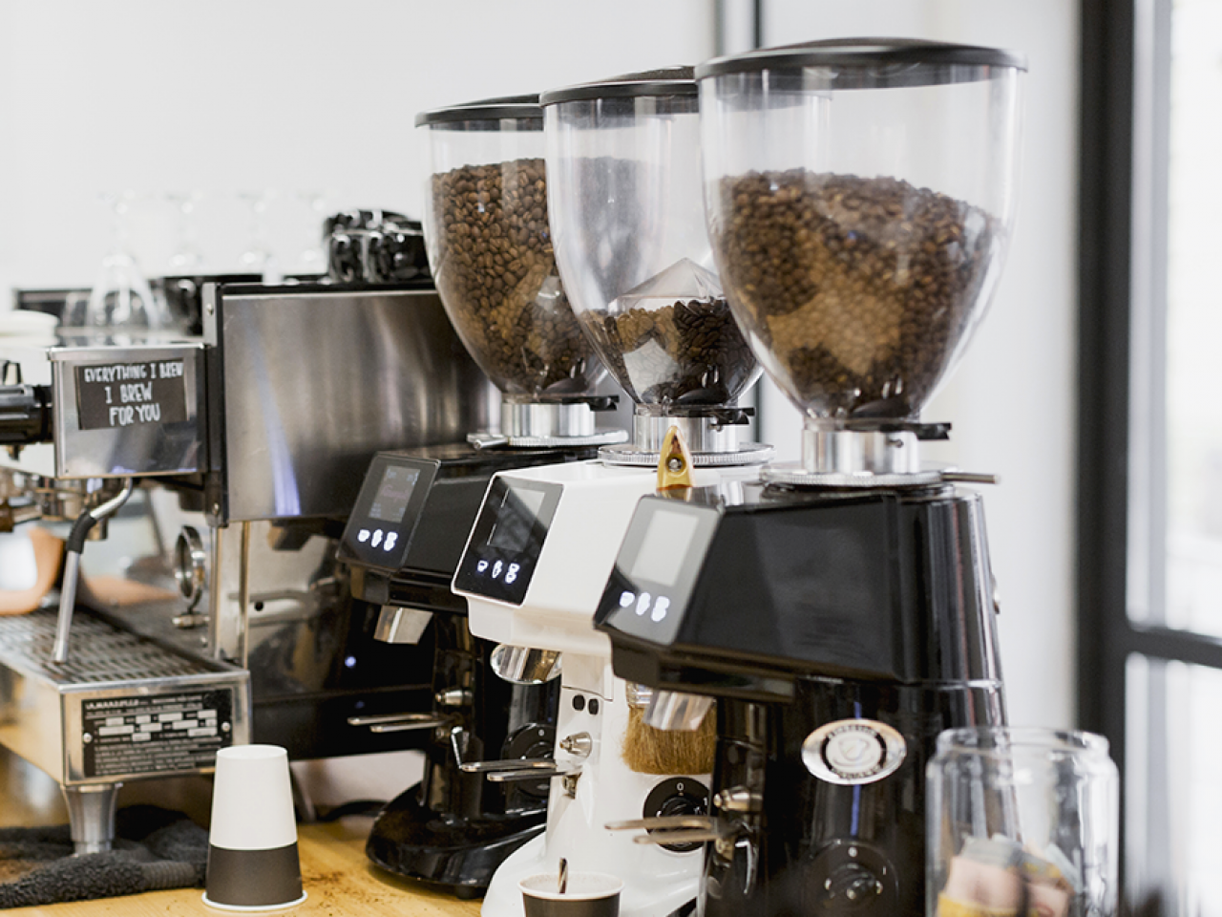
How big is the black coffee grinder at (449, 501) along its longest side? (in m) 0.55 metres
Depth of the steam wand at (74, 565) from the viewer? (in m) 1.98 metres
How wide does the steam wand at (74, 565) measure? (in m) 0.01 metres
